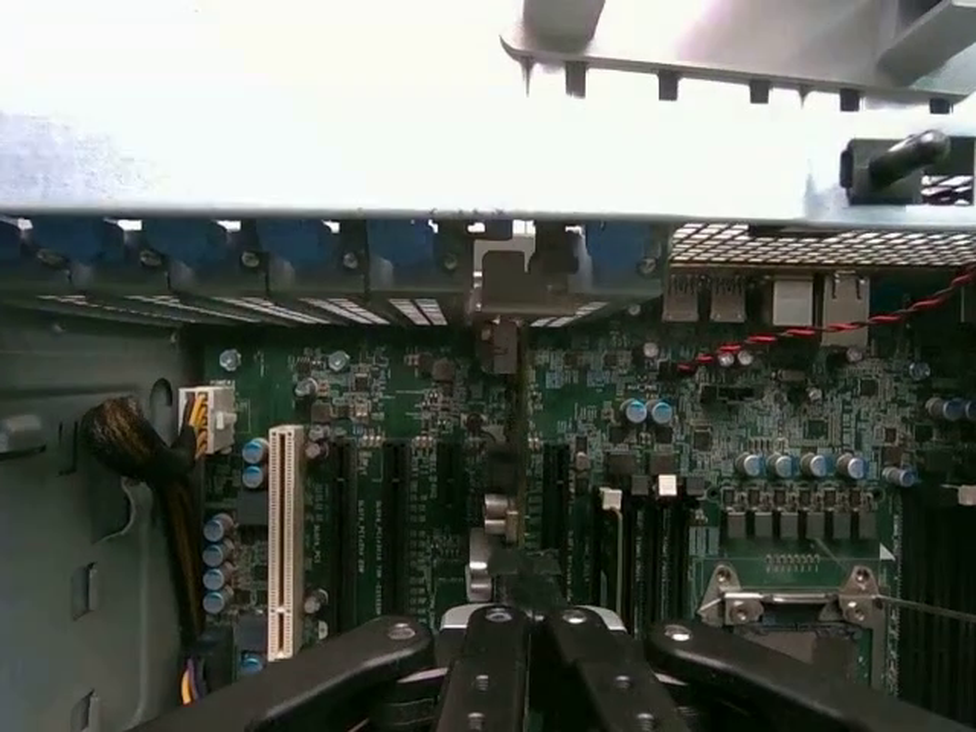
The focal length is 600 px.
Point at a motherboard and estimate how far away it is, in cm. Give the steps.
Location: (726, 488)
Edge pixels: (205, 491), (904, 502)
Size in pixels = sqrt((904 - 205)^2 + (502 - 491)^2) = 699 px
True size: about 27.5 cm
Depth = focal length * true size / size in pixels = 600 * 27.5 / 699 = 23.6 cm
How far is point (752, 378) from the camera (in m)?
0.23
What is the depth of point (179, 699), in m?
0.22
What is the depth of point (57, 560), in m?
0.16
